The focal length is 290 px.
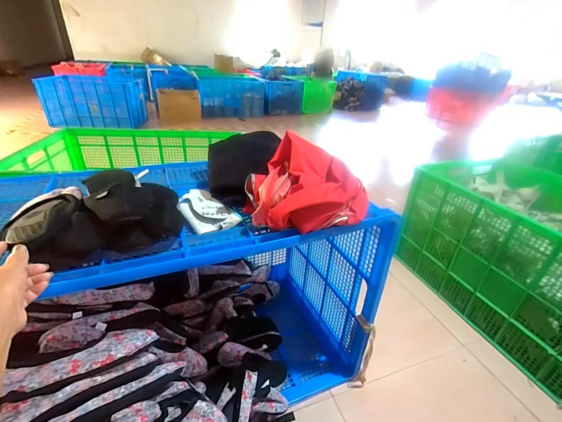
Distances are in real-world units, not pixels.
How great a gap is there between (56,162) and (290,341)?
1.519m

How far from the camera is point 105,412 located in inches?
19.07

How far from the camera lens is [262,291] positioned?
1.214 m

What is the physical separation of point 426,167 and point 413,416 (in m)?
1.016

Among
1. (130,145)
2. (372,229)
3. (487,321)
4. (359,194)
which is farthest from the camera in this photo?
(130,145)

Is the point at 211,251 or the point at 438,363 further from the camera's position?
the point at 438,363

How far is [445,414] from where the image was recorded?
3.074 ft

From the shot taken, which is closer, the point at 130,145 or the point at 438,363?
the point at 438,363

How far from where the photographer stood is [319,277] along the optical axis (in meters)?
1.132

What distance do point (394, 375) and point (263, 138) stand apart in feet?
3.115

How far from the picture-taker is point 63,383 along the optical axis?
1.533 ft

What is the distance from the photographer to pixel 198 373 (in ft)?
2.450

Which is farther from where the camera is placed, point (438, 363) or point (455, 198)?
point (455, 198)

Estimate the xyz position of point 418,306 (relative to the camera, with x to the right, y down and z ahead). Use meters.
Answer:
(0.638, 0.443, 1.333)

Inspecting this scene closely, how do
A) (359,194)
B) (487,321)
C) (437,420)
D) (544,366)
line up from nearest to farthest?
(359,194), (437,420), (544,366), (487,321)

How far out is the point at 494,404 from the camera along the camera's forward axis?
0.973 metres

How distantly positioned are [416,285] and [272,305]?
70.7 cm

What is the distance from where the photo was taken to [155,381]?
0.550 metres

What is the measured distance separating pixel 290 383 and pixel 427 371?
52.6cm

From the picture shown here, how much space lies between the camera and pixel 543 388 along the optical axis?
1.030 meters

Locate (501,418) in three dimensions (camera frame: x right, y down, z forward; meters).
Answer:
(0.719, 0.678, 0.938)

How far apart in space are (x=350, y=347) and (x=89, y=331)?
790 millimetres

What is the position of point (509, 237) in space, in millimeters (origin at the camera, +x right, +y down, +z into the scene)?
(888, 102, 1119)
